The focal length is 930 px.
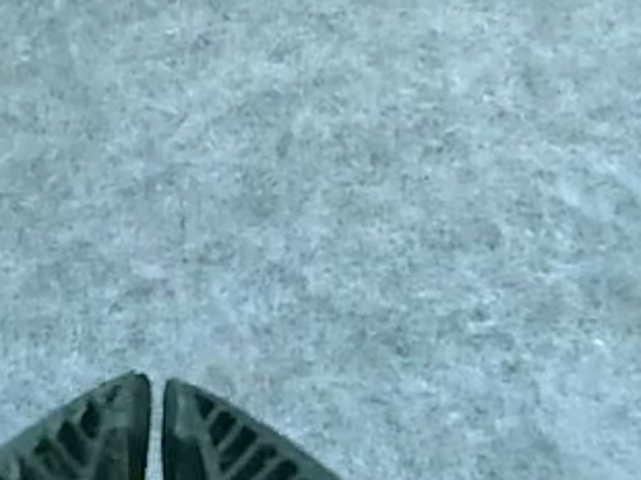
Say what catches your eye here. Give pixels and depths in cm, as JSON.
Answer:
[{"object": "grey desk", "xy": [484, 36], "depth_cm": 21.9}]

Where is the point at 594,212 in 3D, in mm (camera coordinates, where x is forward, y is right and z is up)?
(199, 56, 6)

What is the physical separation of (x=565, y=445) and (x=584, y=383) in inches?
0.51

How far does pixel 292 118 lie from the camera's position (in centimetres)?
20.6

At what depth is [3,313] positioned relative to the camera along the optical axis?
180 millimetres

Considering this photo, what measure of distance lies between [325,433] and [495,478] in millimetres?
31

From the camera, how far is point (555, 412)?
178 millimetres

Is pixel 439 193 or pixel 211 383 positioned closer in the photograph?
pixel 211 383

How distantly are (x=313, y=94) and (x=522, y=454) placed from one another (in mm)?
88

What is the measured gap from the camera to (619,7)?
22.6cm

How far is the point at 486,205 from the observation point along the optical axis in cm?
19.8

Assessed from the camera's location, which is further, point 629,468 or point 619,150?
point 619,150

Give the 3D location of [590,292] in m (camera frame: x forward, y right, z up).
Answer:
(0.190, 0.053, -0.010)

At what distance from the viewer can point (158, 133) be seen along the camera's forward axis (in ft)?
0.66

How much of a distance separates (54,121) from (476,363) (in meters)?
0.10

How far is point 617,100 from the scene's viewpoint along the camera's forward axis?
212 mm

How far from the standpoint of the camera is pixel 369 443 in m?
0.17

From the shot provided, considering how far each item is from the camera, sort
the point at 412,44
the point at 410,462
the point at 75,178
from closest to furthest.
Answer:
the point at 410,462
the point at 75,178
the point at 412,44
